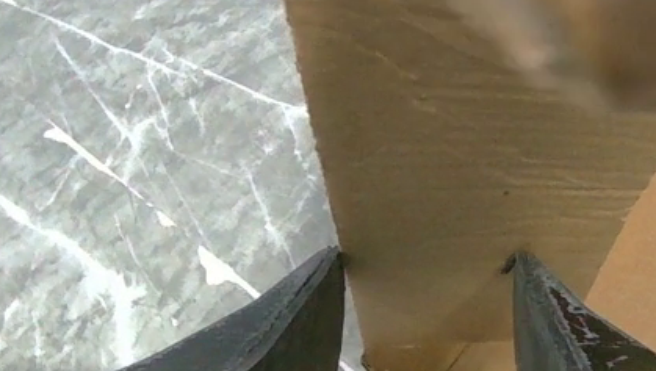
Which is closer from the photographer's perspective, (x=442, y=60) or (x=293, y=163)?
(x=442, y=60)

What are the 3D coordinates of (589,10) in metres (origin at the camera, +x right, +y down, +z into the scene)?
(0.032, -0.022, 0.079)

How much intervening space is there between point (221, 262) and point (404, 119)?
20.8cm

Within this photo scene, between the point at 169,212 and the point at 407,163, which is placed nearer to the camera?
the point at 407,163

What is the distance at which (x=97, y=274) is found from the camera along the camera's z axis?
0.31 metres

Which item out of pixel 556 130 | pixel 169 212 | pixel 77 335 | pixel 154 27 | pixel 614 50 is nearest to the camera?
pixel 614 50

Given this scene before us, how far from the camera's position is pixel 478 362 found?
250 millimetres

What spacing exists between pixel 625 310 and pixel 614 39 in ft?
0.64

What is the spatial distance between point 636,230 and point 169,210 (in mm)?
204

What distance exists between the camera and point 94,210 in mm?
328

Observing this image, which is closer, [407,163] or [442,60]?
[442,60]

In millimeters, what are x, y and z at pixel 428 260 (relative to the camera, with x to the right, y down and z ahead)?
(22, 17, 148)

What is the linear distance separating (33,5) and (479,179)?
0.37 metres

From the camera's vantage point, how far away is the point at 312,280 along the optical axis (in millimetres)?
125

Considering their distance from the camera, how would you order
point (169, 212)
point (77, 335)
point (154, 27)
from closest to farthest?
point (77, 335)
point (169, 212)
point (154, 27)

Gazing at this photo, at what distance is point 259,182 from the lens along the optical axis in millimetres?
319

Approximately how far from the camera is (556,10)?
3.13 inches

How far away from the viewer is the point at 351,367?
0.857 ft

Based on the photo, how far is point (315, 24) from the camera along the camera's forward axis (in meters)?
0.09

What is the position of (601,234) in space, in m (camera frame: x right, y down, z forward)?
(0.059, 0.011, 0.138)

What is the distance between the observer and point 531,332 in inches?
4.54

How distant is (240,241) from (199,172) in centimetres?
4.5
